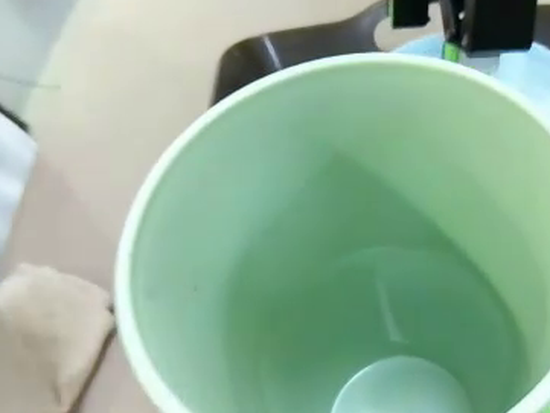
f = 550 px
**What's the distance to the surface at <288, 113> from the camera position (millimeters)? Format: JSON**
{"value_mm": 117}

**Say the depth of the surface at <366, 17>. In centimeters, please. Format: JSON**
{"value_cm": 34.4}

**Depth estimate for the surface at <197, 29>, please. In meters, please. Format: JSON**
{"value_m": 0.428}

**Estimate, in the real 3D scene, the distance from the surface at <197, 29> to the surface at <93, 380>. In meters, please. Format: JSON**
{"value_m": 0.281}

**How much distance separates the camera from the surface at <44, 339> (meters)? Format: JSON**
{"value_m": 0.288}

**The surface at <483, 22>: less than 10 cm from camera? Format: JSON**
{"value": false}

